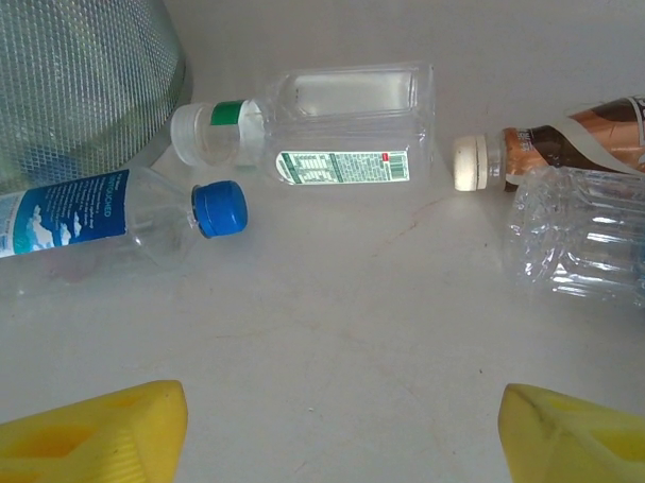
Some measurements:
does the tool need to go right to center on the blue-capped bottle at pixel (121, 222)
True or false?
False
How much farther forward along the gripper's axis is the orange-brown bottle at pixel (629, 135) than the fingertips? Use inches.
6 inches.
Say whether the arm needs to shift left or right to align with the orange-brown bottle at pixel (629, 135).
Right, judging by the image.
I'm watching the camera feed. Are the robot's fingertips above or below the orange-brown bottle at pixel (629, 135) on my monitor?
In the 2D image, the robot's fingertips are below the orange-brown bottle at pixel (629, 135).
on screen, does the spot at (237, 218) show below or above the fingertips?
In the camera image, the spot at (237, 218) is above the fingertips.
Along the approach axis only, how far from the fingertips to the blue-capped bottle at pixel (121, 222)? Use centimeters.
I'd say 13 centimeters.
